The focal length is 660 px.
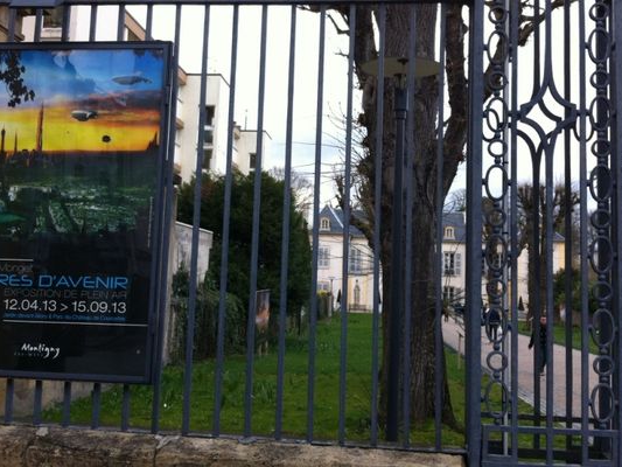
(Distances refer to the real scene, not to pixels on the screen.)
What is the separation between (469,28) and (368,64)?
1.49 m

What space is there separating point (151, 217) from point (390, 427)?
2.99 metres

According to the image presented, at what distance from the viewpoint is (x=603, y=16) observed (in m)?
3.58

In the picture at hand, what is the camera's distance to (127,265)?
3.63 metres

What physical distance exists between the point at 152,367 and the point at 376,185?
5.14 ft

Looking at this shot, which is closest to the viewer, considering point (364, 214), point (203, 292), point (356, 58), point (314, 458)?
point (314, 458)

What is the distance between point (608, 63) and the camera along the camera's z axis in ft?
11.7

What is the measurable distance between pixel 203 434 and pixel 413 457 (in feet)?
3.75

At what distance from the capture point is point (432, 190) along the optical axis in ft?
24.6

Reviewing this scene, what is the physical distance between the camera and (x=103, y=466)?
11.3 feet

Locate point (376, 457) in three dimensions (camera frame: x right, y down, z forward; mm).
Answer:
(332, 1135, 3345)

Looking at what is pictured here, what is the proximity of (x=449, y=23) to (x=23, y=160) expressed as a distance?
4857mm

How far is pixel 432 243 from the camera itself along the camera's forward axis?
295 inches

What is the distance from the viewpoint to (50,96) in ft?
12.3

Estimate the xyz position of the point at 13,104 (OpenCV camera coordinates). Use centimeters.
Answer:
(-171, -74, 378)

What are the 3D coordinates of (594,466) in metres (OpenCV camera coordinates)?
(1.43, 1.18, 3.33)

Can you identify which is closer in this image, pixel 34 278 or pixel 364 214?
pixel 34 278

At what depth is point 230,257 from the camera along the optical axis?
58.8 feet

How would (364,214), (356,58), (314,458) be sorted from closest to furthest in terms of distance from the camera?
(314,458), (356,58), (364,214)

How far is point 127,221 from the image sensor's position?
3.65 m

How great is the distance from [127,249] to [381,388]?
481 cm

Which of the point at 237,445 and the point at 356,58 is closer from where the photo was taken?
the point at 237,445
